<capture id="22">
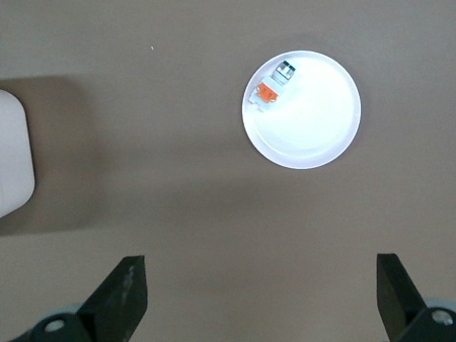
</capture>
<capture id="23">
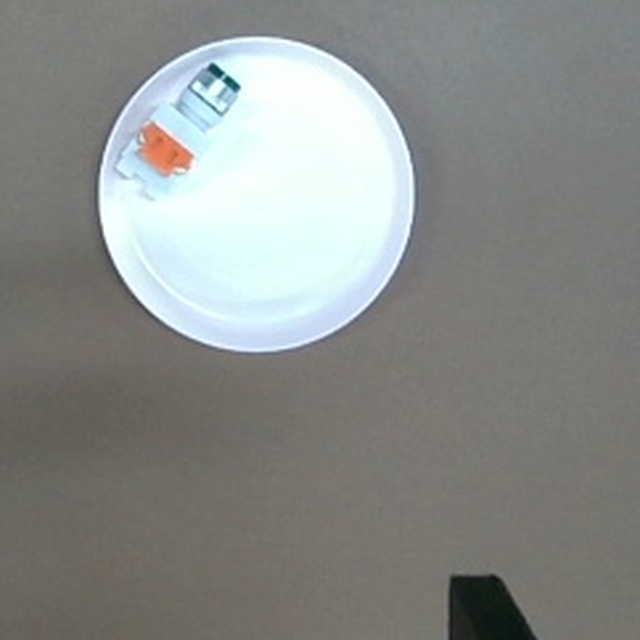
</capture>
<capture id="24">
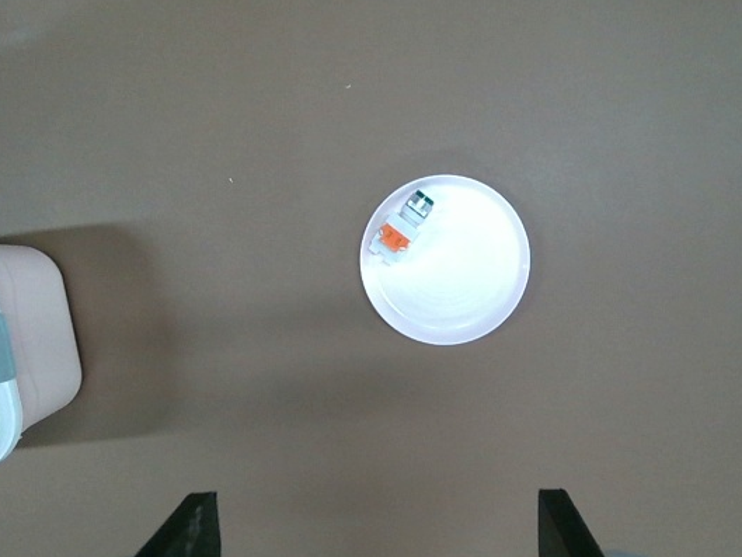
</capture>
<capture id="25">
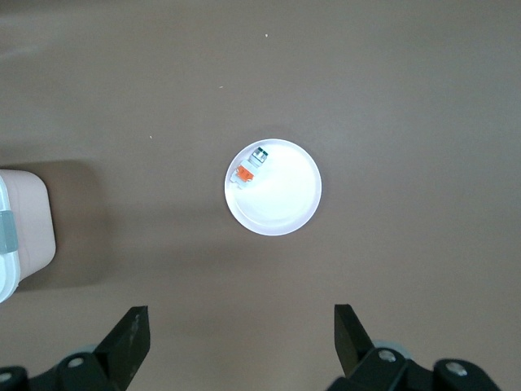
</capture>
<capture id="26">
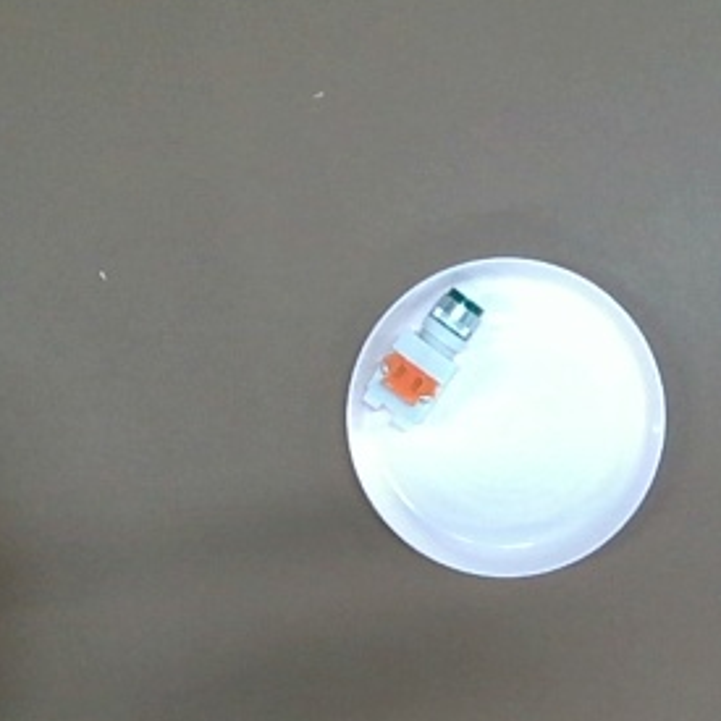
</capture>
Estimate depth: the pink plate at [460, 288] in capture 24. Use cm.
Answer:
60.6
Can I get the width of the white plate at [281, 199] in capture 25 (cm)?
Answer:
18.5
